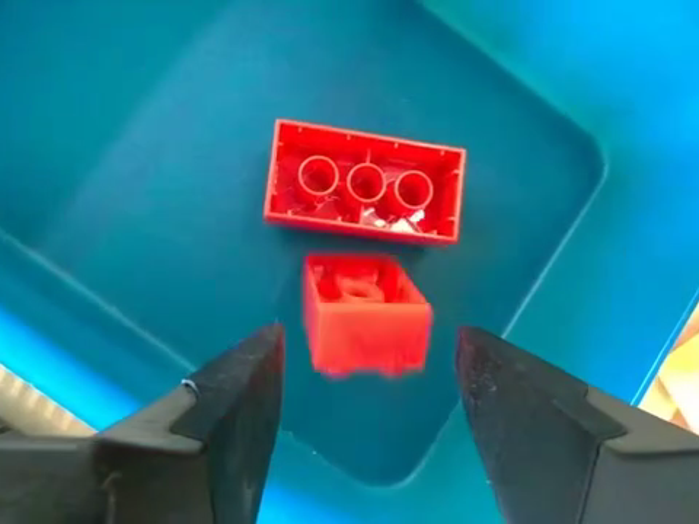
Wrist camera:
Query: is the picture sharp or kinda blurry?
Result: a bit soft and blurry
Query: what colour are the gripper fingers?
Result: they're dark grey, close to black.
Query: Report the depth value at the longer red brick seen at [366, 184]. Tell me briefly.
Result: That's 16.2 centimeters.
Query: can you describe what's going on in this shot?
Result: two red toy bricks are in a blue tray or bin, a longer one lying with its hollow underside showing and a smaller one nearer the gripper. two dark gripper fingers come in from the bottom on either side of the smaller brick. there's a bit of something yellow-orange outside the bin at the right edge.
